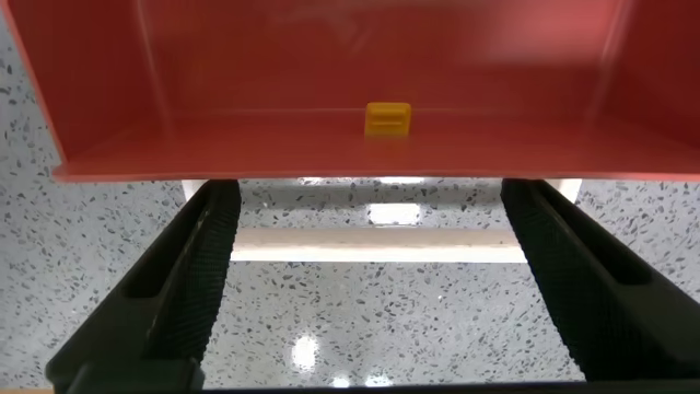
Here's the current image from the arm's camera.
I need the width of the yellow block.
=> I'd put it at 15 mm.
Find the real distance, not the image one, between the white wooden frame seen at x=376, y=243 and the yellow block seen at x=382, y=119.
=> They're about 53 mm apart.
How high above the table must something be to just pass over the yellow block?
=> Its top is 40 mm up.
